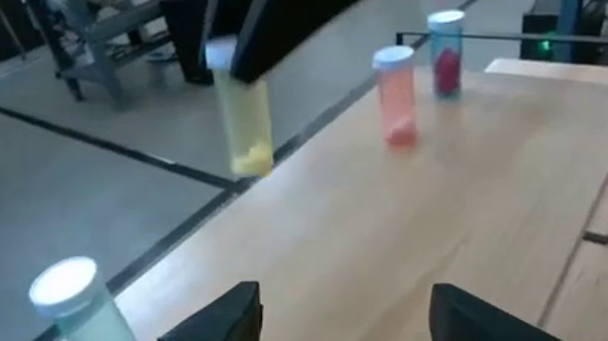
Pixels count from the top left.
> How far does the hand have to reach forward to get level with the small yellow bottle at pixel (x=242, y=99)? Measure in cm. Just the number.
12.8
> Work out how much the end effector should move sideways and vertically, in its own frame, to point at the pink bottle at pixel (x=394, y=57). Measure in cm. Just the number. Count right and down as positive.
(4.3, -5.0)
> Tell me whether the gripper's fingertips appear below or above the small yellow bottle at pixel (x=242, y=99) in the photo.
below
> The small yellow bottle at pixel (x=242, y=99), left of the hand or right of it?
left
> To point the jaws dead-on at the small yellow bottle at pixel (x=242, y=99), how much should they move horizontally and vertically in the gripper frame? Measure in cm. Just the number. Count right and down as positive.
(-4.1, -3.3)
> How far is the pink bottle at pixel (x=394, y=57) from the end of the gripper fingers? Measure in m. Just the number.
0.238
